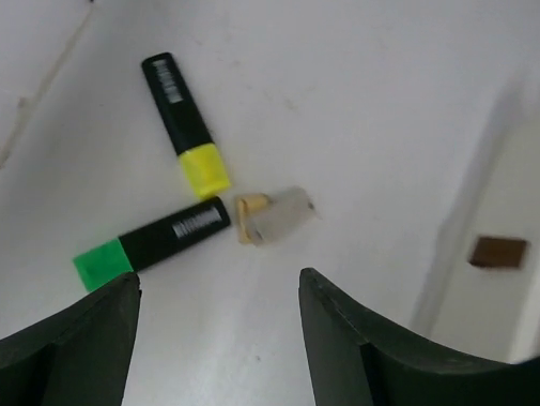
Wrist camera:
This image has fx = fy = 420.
In this image, is the yellow highlighter at (200,158) narrower than 4 centimeters? (Y/N)
Y.
